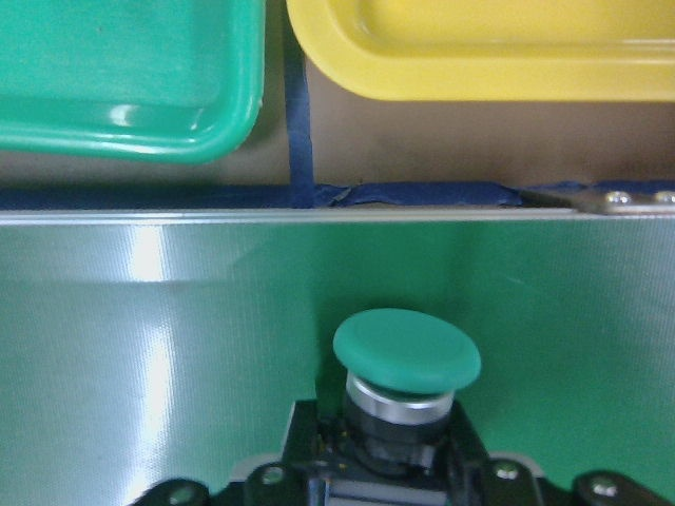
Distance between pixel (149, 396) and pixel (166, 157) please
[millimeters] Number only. 86
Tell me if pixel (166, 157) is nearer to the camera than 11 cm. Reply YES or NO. NO.
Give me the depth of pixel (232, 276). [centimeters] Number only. 15.0
